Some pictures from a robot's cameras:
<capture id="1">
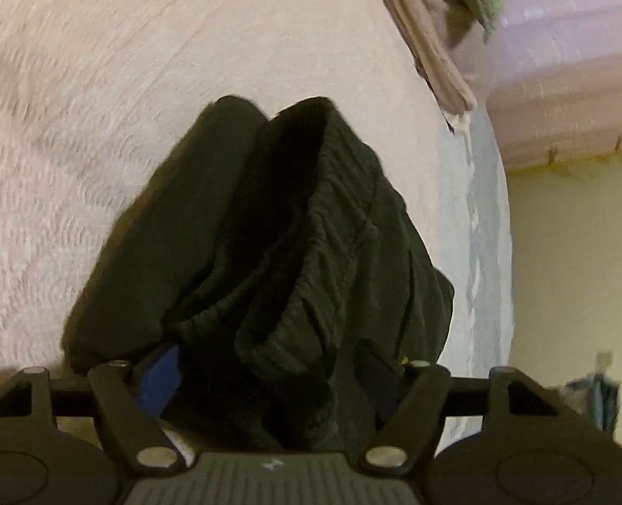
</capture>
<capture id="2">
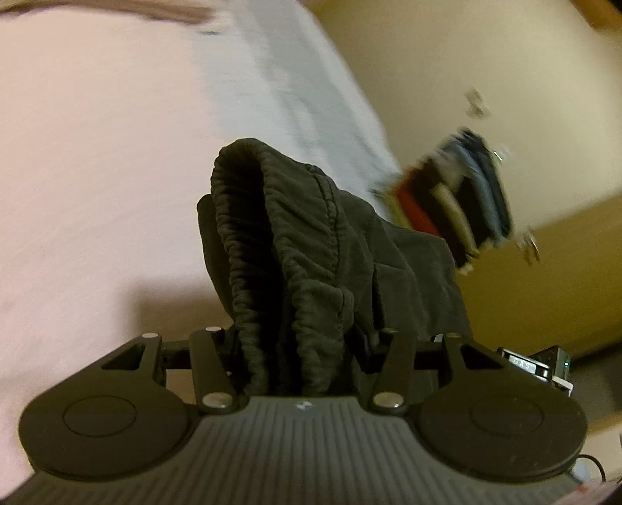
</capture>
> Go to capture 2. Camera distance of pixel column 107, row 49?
31.6 centimeters
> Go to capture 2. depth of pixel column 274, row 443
5.0 centimeters
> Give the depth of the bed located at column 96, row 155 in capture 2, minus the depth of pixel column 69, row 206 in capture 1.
13.7 centimeters
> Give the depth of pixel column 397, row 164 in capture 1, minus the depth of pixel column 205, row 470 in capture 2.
45.2 centimeters
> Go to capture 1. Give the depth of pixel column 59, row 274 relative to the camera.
14.0 centimeters
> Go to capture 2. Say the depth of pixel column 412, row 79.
157.3 centimeters
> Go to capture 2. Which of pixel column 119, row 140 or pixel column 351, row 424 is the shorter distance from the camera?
Pixel column 351, row 424
